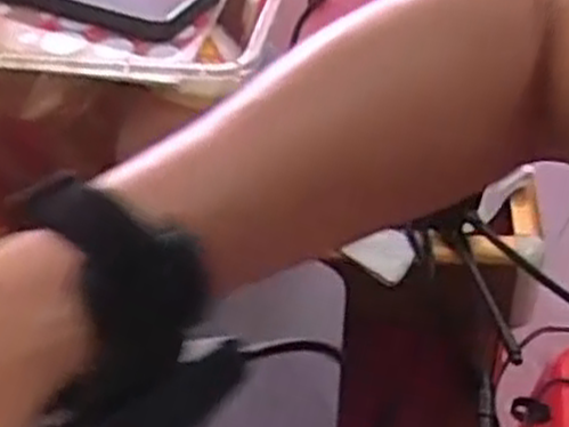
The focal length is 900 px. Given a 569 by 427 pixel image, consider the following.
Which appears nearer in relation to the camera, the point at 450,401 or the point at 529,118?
the point at 529,118

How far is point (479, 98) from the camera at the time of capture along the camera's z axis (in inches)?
12.40

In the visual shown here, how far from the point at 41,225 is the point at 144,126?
344 millimetres

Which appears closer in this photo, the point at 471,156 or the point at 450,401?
the point at 471,156

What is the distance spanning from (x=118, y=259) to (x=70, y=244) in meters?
0.01

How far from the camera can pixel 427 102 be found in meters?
0.32

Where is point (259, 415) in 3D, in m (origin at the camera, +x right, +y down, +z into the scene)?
(-0.012, 0.100, 0.444)

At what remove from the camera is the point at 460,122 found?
1.054 feet

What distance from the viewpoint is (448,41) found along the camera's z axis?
311 millimetres

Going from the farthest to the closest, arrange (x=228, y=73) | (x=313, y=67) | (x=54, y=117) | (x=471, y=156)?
(x=54, y=117)
(x=228, y=73)
(x=471, y=156)
(x=313, y=67)

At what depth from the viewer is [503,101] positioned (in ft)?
1.02

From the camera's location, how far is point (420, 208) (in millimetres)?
342

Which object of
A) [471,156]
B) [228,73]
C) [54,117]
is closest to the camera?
[471,156]

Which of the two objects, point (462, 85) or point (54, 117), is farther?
point (54, 117)

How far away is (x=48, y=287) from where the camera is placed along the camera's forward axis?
0.23 m

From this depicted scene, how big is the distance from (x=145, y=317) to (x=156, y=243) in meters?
0.02

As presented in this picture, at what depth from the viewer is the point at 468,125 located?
1.052ft

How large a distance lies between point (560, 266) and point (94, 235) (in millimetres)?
729

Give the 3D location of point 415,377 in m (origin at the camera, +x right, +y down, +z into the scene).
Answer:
(0.092, 0.115, 0.622)

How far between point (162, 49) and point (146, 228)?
0.34 metres

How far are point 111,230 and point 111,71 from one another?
0.30 meters

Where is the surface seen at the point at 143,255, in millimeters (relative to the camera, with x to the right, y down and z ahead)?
(-39, 12, 248)

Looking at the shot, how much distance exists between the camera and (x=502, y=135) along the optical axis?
31.9 centimetres
